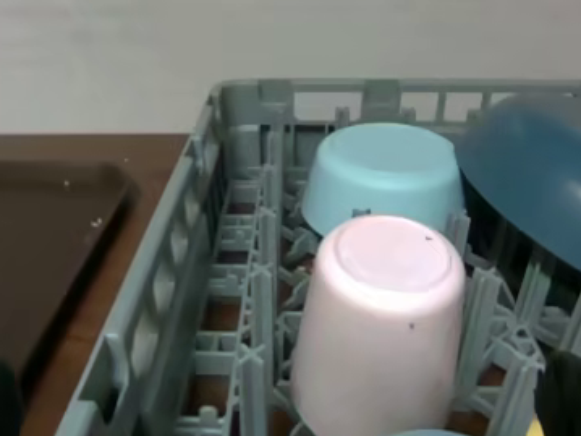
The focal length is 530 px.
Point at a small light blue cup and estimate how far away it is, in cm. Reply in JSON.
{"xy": [382, 172], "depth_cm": 32.2}
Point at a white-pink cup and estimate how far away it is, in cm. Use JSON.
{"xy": [379, 329], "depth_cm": 18.5}
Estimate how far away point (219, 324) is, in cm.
34.0
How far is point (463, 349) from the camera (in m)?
0.271
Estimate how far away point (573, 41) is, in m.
0.553
